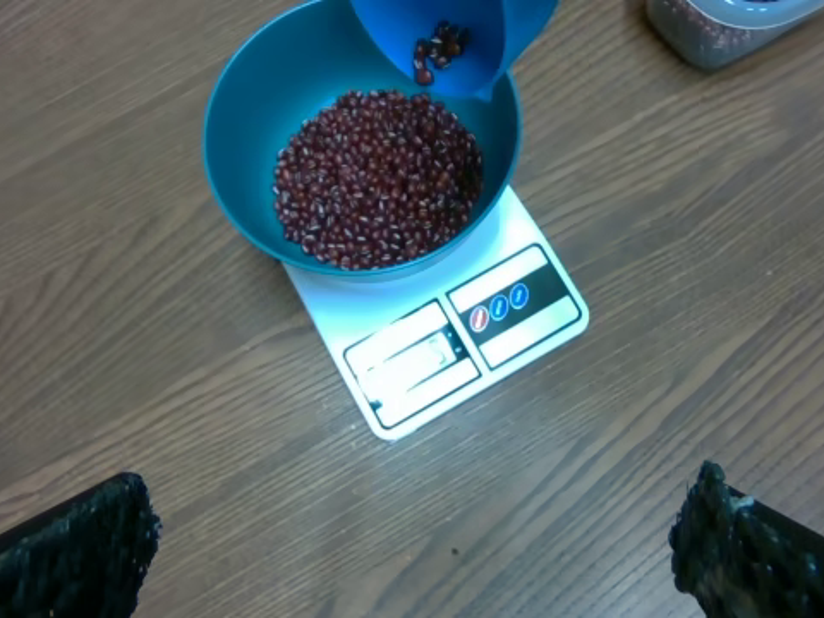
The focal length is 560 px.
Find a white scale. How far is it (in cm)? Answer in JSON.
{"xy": [430, 333], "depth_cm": 34.3}
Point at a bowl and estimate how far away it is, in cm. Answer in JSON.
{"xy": [311, 59], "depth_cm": 33.4}
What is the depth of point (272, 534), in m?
0.334
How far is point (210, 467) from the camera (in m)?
0.346
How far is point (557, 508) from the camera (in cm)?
33.0
